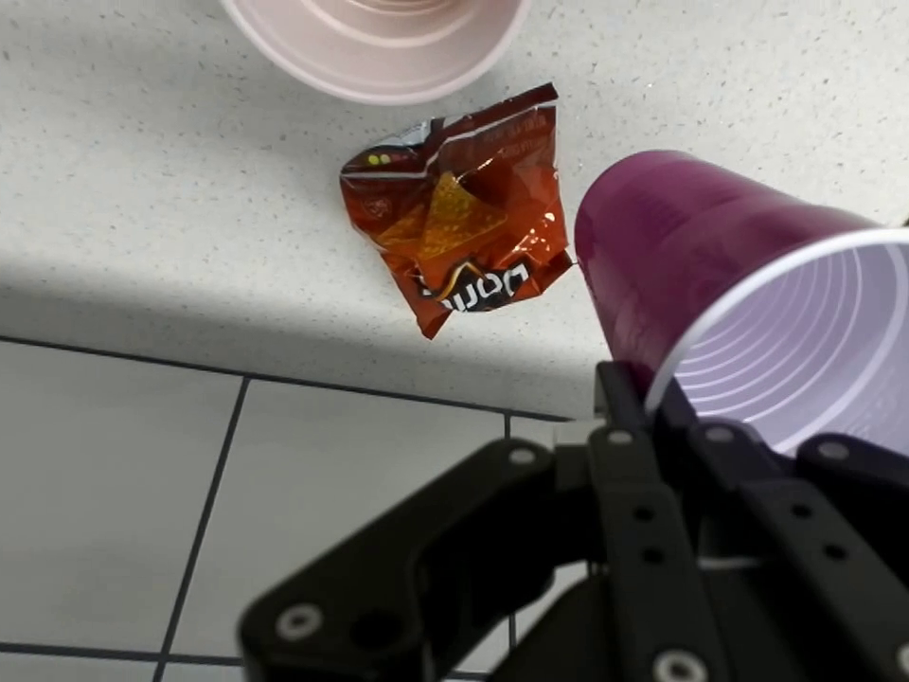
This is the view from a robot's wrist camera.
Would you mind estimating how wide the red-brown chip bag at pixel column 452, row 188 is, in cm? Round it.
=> 10 centimetres
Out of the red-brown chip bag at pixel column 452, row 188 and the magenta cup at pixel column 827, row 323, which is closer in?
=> The magenta cup
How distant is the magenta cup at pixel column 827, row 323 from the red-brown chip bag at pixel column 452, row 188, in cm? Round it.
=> 18 centimetres
